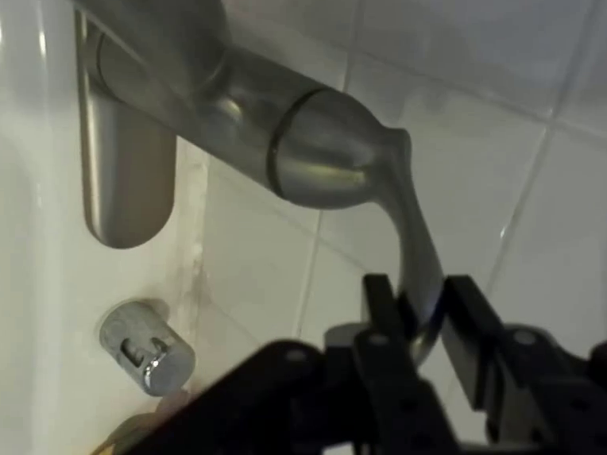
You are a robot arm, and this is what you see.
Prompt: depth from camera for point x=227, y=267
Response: 436 mm

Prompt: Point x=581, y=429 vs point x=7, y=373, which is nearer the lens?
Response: point x=581, y=429

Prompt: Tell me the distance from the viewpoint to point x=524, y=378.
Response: 108 mm

